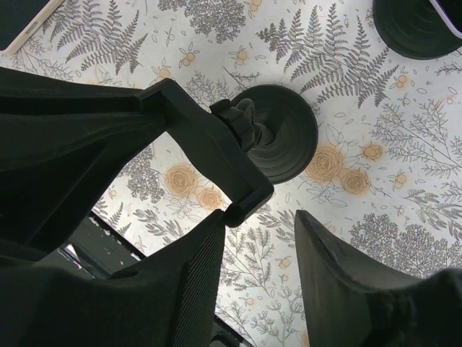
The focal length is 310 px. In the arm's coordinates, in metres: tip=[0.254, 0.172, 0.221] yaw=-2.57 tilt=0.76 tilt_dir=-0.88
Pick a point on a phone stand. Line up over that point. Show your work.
Phone stand: at (415, 34)
Going straight down, the gripper lands at: (260, 215)
Error right in the image ≈ 0.136 m
Error up in the image ≈ 0.142 m
Image right, in the arm's axes = (cos(yaw), sin(yaw)) = (cos(-2.57), sin(-2.57)) = (-0.841, -0.541)
Image up, in the arm's axes = (-sin(yaw), cos(yaw)) = (0.541, -0.841)
Move = error right * image right + error up * image up = 0.136 * (-0.841, -0.541) + 0.142 * (0.541, -0.841) = (-0.038, -0.193) m
Goal = tip + move = (0.254, 0.172) + (-0.038, -0.193) = (0.216, -0.021) m
Distance to move = sqrt((-0.038)^2 + (-0.193)^2) = 0.197 m
Lined up before moving (within 0.02 m)? 0.197 >= 0.02, so no
